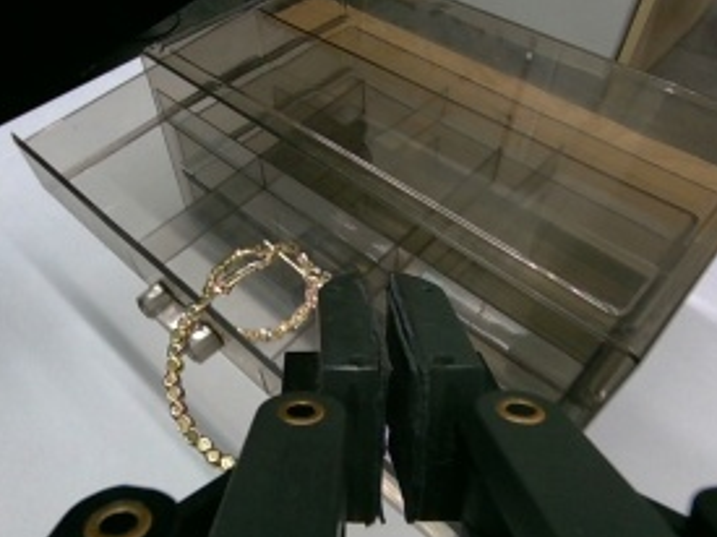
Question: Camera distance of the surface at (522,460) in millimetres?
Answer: 63

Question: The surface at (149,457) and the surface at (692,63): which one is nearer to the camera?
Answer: surface at (149,457)

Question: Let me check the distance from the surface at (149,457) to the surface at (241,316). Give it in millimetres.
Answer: 81

